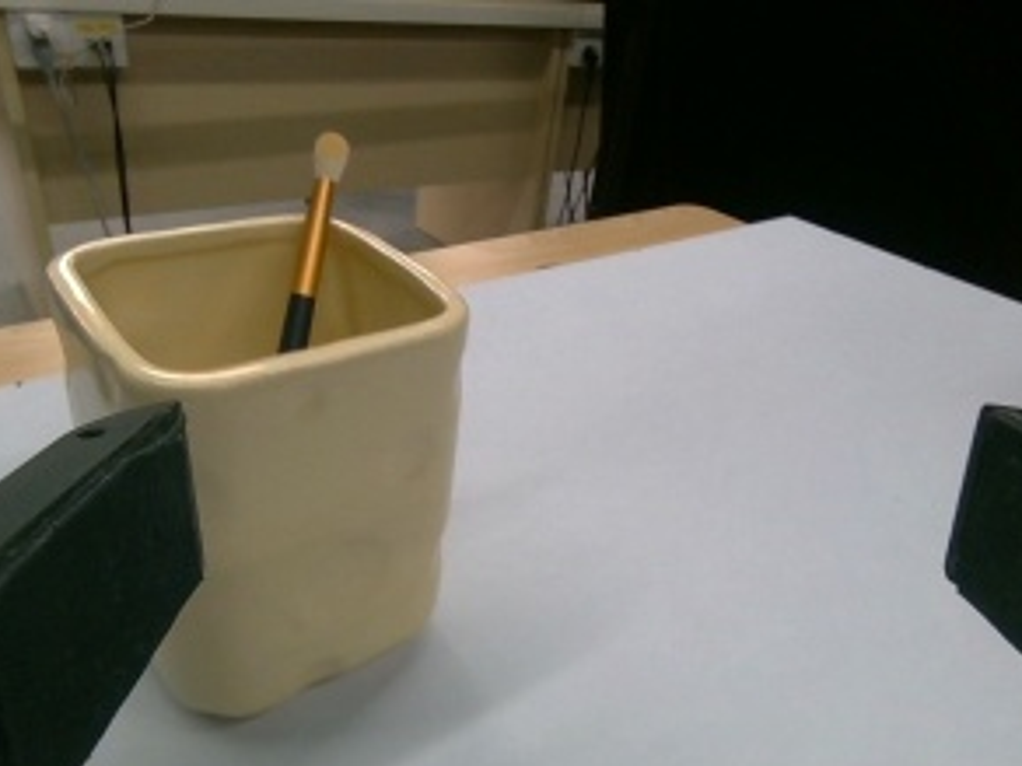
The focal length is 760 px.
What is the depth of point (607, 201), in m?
1.576
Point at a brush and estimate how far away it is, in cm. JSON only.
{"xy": [330, 152], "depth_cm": 22.4}
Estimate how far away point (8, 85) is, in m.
1.251
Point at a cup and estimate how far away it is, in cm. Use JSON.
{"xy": [320, 421], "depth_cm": 16.2}
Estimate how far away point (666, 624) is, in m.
0.256
